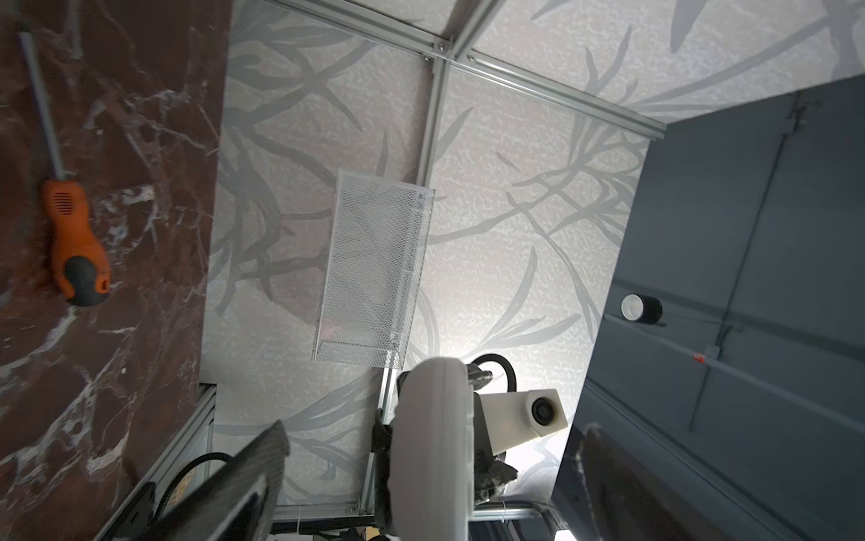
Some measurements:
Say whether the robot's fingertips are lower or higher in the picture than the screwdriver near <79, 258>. In the picture, the robot's fingertips appear lower than the screwdriver near <79, 258>.
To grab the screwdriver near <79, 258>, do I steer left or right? Left, judging by the image.
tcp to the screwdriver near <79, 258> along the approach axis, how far Roughly 173mm ahead of the tips.
